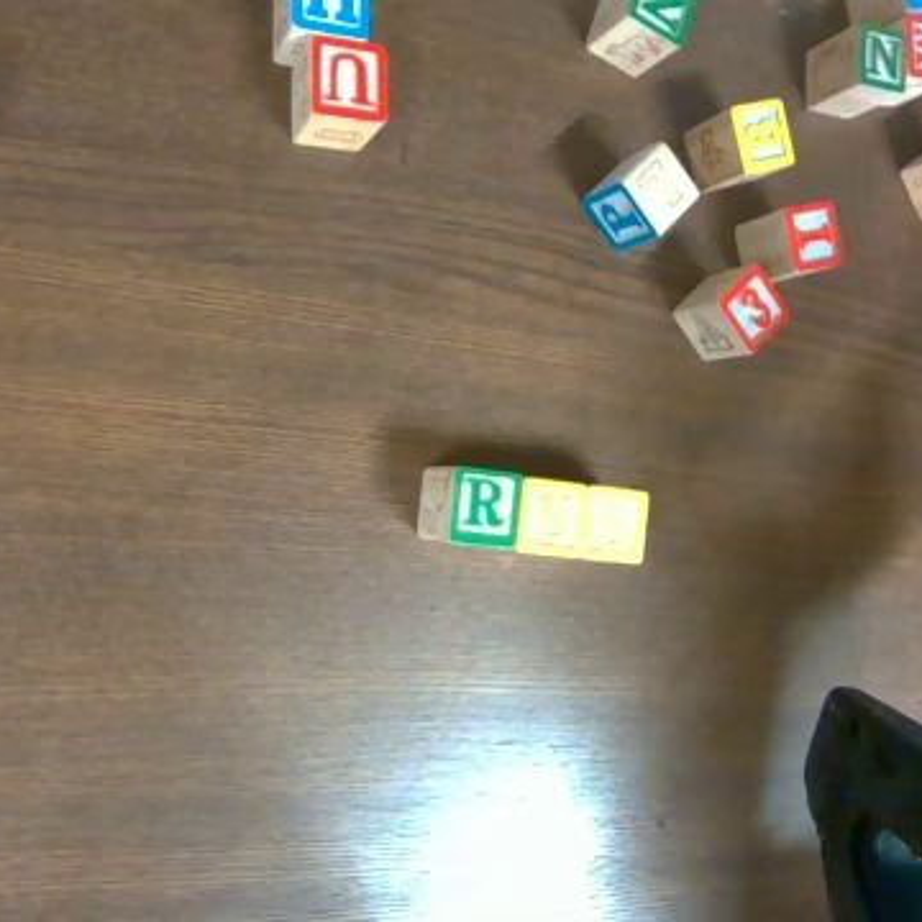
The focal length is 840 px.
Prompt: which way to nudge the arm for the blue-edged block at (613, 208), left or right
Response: right

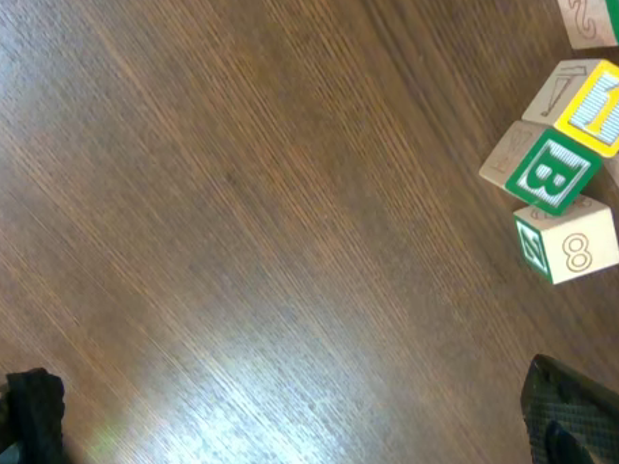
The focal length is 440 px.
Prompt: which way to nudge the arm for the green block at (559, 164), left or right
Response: right

